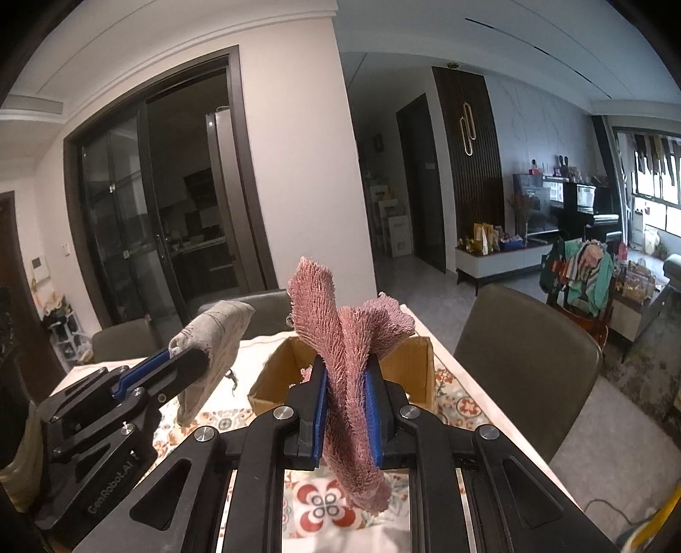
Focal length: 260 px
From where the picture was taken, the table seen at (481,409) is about 38 cm away.
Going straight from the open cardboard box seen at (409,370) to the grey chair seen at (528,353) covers 25 cm.
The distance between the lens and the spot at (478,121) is 202 cm.
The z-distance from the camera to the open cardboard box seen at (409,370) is 39 cm.
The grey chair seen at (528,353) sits 40 cm from the camera.
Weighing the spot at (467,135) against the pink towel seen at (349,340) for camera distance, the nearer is the pink towel seen at (349,340).
